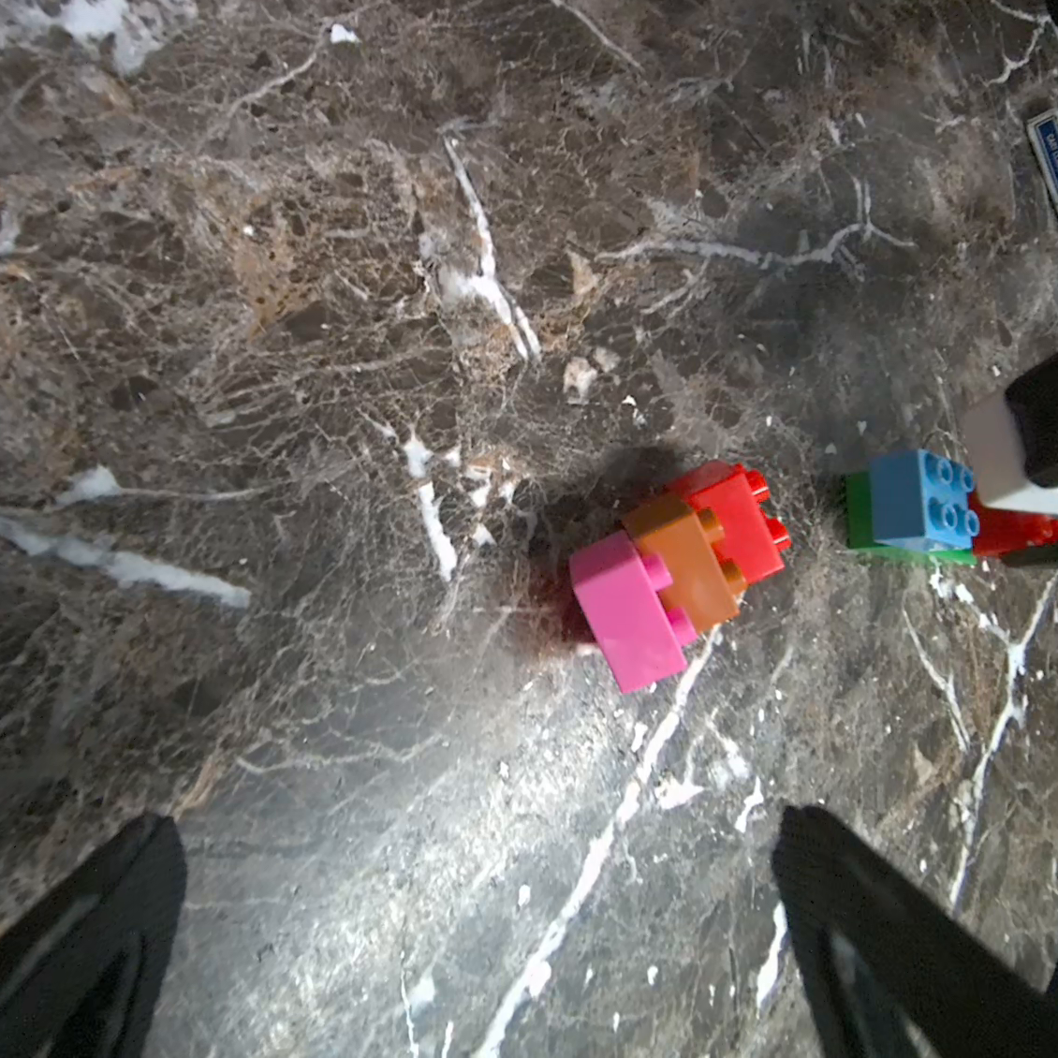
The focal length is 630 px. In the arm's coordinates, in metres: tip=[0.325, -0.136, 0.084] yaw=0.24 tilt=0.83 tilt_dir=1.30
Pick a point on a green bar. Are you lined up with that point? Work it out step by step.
Green bar: at (862, 517)
Where the gripper would land, going straight down: (338, 759)
Offset right in the image ≈ 0.215 m
Offset up in the image ≈ 0.071 m
Image right, in the arm's axes = (cos(yaw), sin(yaw)) = (cos(0.24), sin(0.24)) = (0.971, 0.238)
Image up, in the arm's axes = (-sin(yaw), cos(yaw)) = (-0.238, 0.971)
Move = offset right × image right + offset up × image up = 0.215 × (0.971, 0.238) + 0.071 × (-0.238, 0.971) = (0.192, 0.120) m
Goal = tip + move = (0.325, -0.136) + (0.192, 0.120) = (0.517, -0.016) m
Distance to move = √(0.192² + 0.120²) = 0.226 m
Lined up (within 0.02 m)? 0.226 ≥ 0.02, so no
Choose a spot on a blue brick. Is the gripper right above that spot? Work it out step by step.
Blue brick: at (918, 498)
Where the gripper would land, going straight down: (338, 759)
Offset right in the image ≈ 0.208 m
Offset up in the image ≈ 0.073 m
Image right, in the arm's axes = (cos(yaw), sin(yaw)) = (cos(0.24), sin(0.24)) = (0.971, 0.238)
Image up, in the arm's axes = (-sin(yaw), cos(yaw)) = (-0.238, 0.971)
Move = offset right × image right + offset up × image up = 0.208 × (0.971, 0.238) + 0.073 × (-0.238, 0.971) = (0.185, 0.120) m
Goal = tip + move = (0.325, -0.136) + (0.185, 0.120) = (0.510, -0.016) m
Distance to move = √(0.185² + 0.120²) = 0.221 m
Lined up (within 0.02 m)? 0.221 ≥ 0.02, so no
